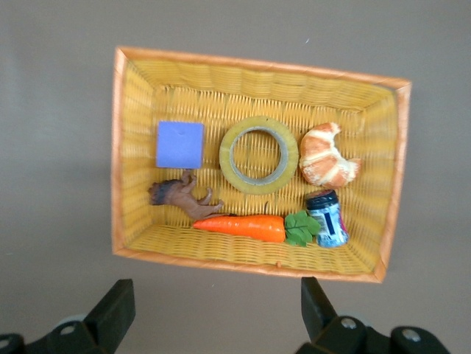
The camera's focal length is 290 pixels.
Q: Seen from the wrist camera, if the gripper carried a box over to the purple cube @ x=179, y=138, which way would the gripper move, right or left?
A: left
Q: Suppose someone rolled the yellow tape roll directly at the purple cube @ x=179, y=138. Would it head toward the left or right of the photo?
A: left
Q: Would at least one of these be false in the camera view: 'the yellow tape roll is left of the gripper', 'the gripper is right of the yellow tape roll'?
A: yes
